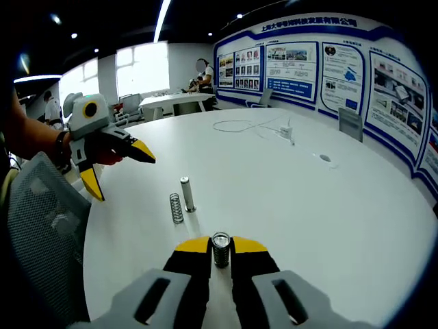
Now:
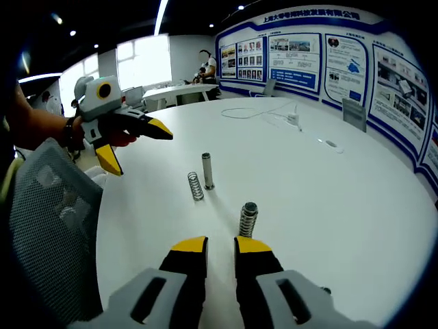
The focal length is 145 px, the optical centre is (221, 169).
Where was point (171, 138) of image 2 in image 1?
[154, 161]
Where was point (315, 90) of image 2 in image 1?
[312, 99]
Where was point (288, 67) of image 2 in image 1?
[285, 76]
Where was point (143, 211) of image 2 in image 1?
[126, 230]
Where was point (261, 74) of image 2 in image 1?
[258, 83]
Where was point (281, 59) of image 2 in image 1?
[278, 68]
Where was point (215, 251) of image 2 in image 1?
hidden
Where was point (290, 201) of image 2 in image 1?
[274, 226]
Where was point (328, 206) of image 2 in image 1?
[315, 230]
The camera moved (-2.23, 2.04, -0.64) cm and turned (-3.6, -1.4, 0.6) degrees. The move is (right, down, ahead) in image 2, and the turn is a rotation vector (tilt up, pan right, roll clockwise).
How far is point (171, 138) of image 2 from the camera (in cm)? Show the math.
In image 1: (154, 161)
Lens distortion: too large to triangulate
Depth ≈ 20.0 cm
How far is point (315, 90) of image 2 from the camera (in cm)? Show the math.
In image 1: (312, 99)
Lens distortion: too large to triangulate
Depth ≈ 161.2 cm
